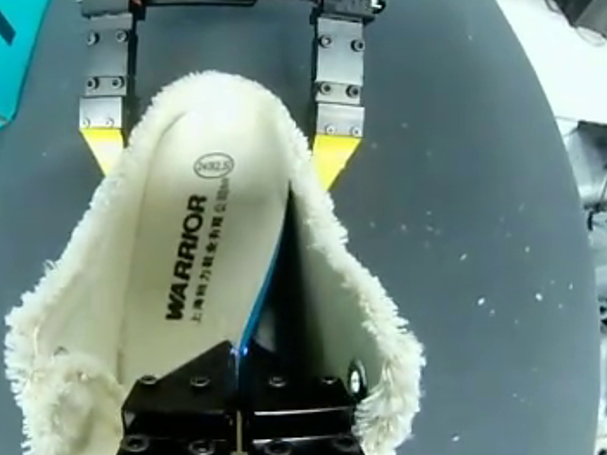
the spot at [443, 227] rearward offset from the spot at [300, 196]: 5.1 cm
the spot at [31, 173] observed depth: 16.6 cm
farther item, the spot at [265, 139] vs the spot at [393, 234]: The spot at [393, 234]
